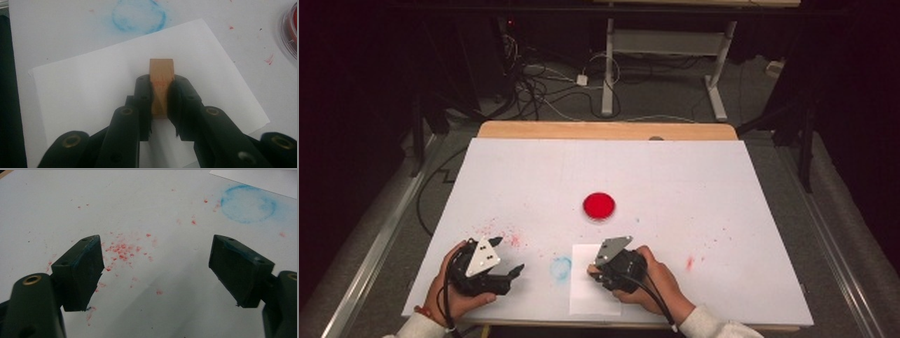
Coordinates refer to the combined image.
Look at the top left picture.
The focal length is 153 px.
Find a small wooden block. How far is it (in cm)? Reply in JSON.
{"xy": [161, 75], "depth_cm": 9.6}
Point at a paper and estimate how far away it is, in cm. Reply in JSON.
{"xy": [86, 91], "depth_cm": 11.2}
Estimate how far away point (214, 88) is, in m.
0.118
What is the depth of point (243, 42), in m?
0.134
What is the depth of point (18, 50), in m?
0.120
